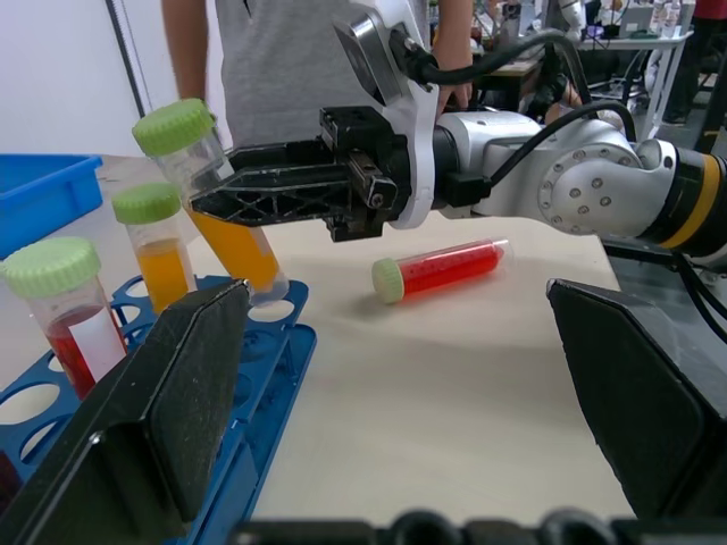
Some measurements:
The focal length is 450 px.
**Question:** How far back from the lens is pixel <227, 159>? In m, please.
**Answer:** 0.225 m

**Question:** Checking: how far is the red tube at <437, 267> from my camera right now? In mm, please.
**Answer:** 356 mm

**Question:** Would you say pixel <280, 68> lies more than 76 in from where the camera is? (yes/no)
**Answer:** No

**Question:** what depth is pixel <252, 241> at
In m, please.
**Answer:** 0.251 m

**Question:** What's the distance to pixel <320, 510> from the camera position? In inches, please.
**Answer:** 8.5 in

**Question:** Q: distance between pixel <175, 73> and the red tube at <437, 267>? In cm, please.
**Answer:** 71.0 cm

